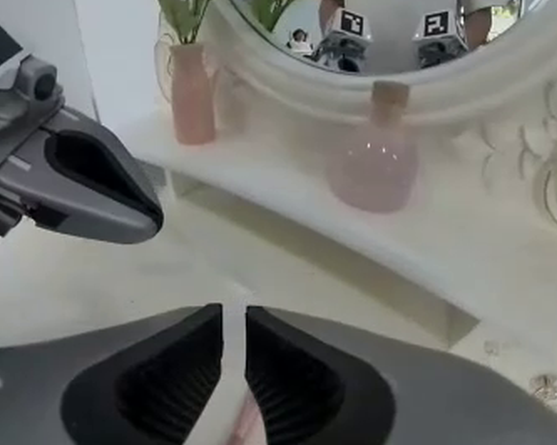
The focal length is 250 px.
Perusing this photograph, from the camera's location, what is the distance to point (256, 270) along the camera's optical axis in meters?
0.284

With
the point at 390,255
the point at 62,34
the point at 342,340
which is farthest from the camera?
the point at 62,34

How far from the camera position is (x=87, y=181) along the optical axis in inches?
4.90

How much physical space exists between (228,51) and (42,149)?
248mm

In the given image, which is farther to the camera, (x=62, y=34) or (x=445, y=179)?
(x=62, y=34)

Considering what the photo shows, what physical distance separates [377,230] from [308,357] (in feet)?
0.503

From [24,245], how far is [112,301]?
0.202 meters

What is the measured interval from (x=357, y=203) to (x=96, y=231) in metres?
0.204

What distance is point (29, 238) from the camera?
27.4 centimetres

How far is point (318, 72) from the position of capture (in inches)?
9.69

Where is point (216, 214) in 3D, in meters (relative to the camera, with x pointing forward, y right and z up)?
(0.350, -0.087, 0.010)

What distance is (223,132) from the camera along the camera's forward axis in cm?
34.4

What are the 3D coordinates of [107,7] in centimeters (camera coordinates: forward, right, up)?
(38.0, -38.8, 50.2)

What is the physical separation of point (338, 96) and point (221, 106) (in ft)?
0.599

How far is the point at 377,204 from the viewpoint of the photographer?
21.8 centimetres

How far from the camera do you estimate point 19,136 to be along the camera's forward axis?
0.313 feet

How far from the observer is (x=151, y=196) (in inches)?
6.32

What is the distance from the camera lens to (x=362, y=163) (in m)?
0.216

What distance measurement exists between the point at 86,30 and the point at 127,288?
78.6cm

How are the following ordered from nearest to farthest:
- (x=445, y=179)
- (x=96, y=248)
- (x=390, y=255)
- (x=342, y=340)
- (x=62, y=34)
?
(x=342, y=340) → (x=390, y=255) → (x=445, y=179) → (x=96, y=248) → (x=62, y=34)

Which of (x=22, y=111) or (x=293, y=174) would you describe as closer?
(x=22, y=111)

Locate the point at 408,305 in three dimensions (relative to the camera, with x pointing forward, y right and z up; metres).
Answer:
(0.253, 0.135, -0.087)

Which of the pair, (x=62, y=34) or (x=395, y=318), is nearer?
(x=395, y=318)
